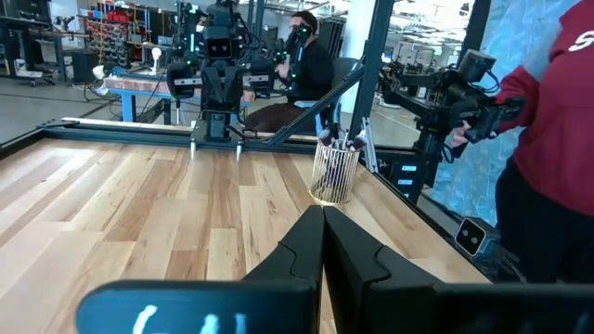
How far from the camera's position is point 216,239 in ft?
1.305

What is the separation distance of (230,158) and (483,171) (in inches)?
88.30

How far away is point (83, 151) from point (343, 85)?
1.902 feet

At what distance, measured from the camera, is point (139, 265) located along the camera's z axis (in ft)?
1.093

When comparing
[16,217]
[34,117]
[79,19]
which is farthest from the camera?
[79,19]

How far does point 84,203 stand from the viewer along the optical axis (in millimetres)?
431

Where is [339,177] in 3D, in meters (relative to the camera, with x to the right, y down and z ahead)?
(0.069, 0.011, 0.520)

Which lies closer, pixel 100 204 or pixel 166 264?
pixel 166 264

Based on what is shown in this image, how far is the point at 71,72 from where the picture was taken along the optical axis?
12.089ft

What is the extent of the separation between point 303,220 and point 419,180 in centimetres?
85.6

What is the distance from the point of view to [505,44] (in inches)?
79.19

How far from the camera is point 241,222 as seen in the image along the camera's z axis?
1.458ft

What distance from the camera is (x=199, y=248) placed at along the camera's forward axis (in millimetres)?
376

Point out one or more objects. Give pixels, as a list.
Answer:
- small wire holder (334,173)

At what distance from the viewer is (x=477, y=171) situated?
2339 millimetres

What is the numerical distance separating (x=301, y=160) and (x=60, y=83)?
179.29 inches

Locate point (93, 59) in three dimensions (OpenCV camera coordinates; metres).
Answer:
(-2.469, -1.336, 3.565)

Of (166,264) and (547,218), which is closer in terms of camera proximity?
(166,264)
